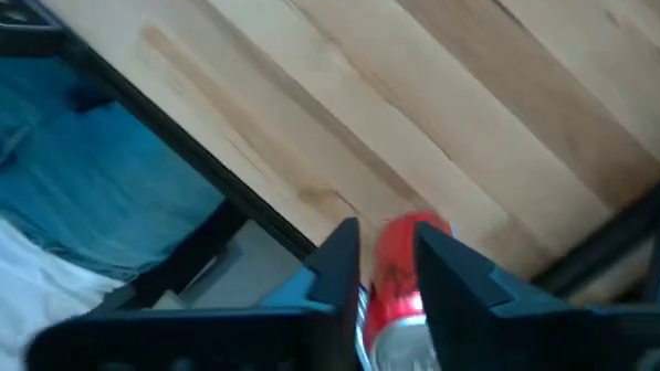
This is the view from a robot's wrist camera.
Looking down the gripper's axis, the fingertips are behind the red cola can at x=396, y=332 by 4 centimeters.
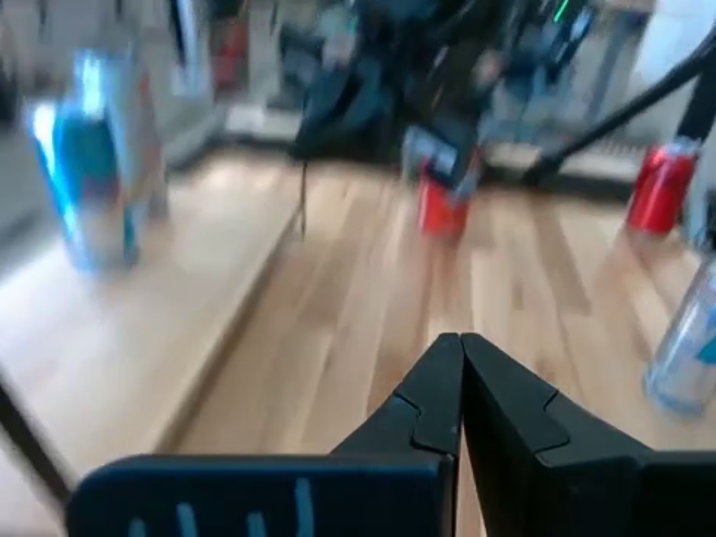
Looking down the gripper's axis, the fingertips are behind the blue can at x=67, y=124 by 26 centimeters.
